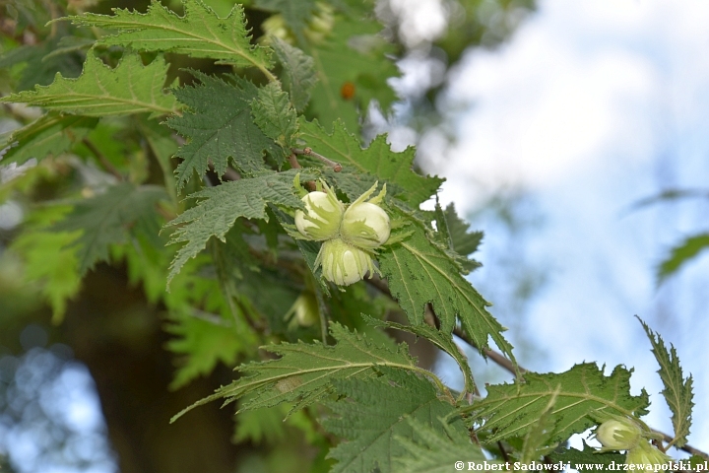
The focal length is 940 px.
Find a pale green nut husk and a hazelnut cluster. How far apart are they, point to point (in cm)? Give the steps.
Pale green nut husk: at (366, 222), depth ≈ 30.5 cm
Hazelnut cluster: at (344, 233), depth ≈ 31.0 cm
Offset across the image ≈ 0.8 cm
Depth offset = 31.0 − 30.5 = 0.5 cm
Total distance = √(offset across the image² + depth offset²) = √(0.8² + 0.5²) = 0.9 cm
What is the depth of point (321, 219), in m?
0.306
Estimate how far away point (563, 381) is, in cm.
32.5
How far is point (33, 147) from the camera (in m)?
0.413
